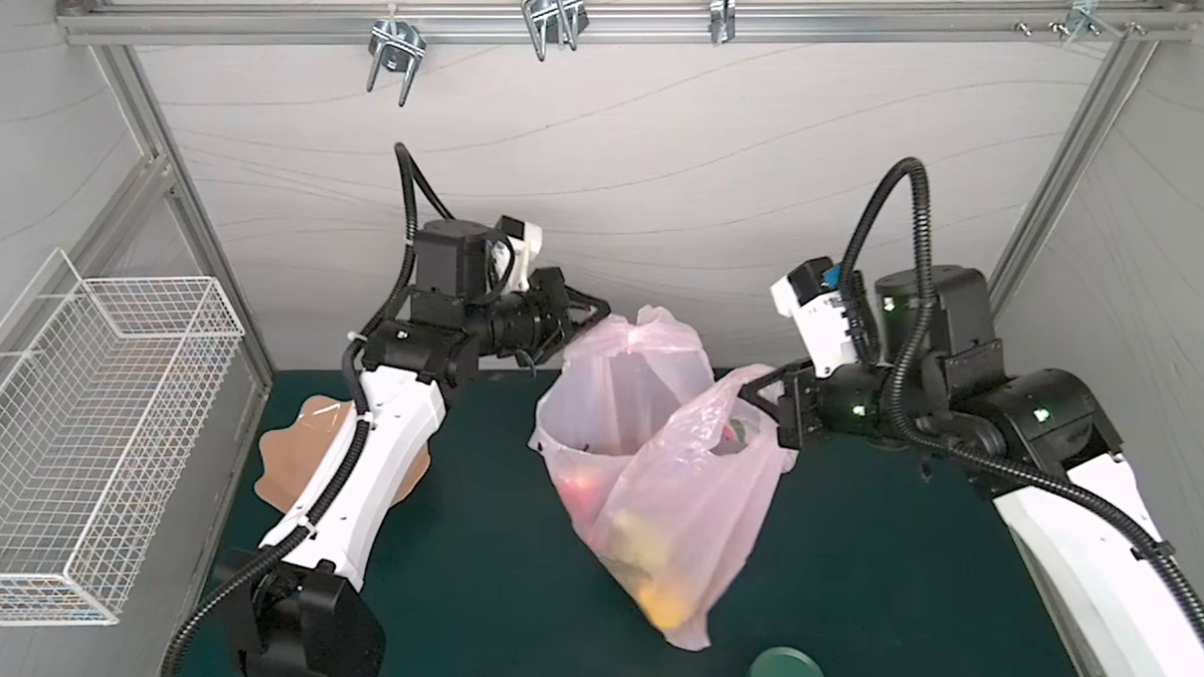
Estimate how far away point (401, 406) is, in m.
0.574
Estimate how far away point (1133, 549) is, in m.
0.424
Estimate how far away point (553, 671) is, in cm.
90.9
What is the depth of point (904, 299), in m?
0.491
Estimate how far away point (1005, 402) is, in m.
0.450
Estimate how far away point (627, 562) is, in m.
0.845
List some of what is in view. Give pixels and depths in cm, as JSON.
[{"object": "metal crossbar rail", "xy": [1047, 19], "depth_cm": 81.7}]
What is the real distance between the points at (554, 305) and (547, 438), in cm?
15.1
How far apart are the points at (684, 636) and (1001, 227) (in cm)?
76.0
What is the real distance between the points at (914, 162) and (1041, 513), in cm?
23.2
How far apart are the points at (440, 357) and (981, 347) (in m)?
0.402
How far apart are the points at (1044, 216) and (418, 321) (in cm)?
90.8
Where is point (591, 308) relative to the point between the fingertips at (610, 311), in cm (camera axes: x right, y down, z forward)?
-2.1, -0.1, -1.0
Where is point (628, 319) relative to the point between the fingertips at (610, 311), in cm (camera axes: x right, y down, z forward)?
1.8, 1.3, -3.0
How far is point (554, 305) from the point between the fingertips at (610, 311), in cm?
10.1
